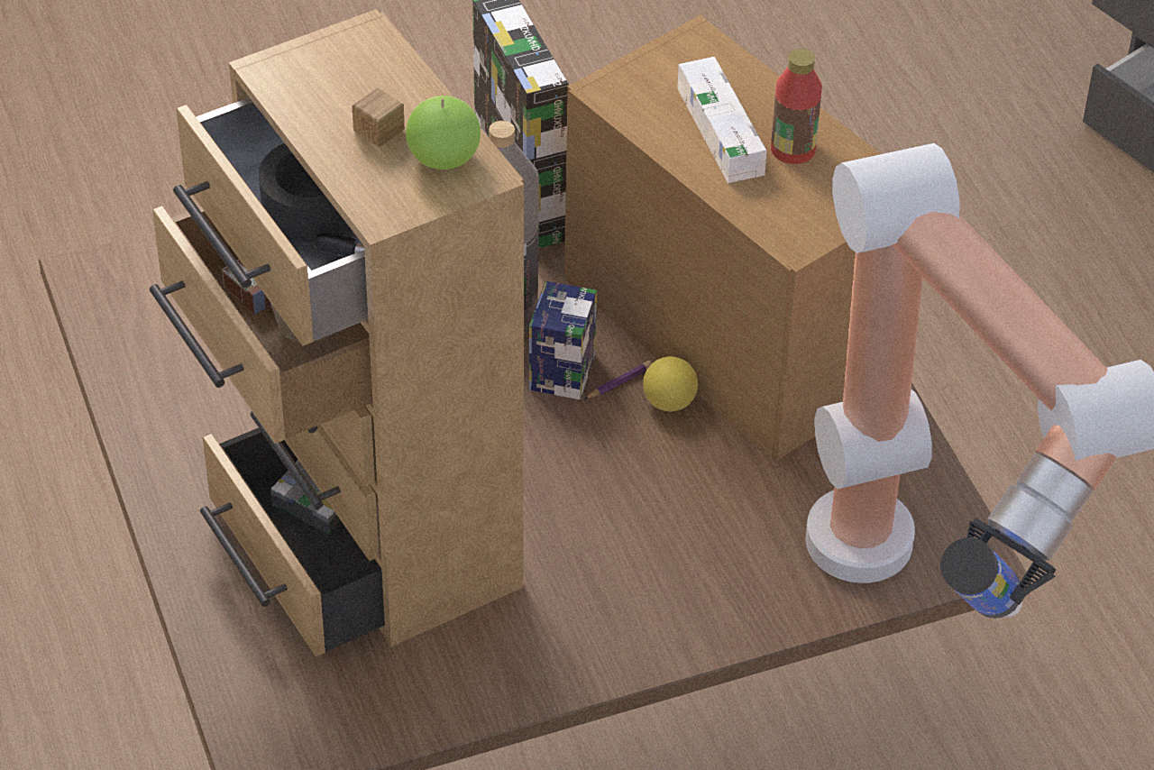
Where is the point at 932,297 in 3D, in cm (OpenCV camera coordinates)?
(58.7, -14.5, 483.0)

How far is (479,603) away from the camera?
335.7 cm

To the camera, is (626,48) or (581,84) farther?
(626,48)

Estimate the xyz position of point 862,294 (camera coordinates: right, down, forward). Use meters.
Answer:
(0.304, -0.097, 3.116)

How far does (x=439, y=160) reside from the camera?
2.893 m

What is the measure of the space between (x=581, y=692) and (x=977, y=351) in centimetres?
165.1

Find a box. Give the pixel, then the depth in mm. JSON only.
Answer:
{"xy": [563, 340], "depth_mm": 3514}

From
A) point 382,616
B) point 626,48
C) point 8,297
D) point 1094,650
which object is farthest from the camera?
point 626,48

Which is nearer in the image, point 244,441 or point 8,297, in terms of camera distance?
point 244,441

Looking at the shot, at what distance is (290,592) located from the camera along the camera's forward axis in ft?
10.768

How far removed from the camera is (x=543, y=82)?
357.5 centimetres

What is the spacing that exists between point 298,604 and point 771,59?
2227 millimetres

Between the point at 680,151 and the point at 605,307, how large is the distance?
1.051 ft

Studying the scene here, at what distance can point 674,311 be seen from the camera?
3.541 metres

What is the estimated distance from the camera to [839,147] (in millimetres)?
3430

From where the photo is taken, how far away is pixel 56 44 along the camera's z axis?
5230 mm

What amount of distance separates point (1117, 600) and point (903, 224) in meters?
1.544

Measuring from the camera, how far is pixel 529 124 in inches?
141.71
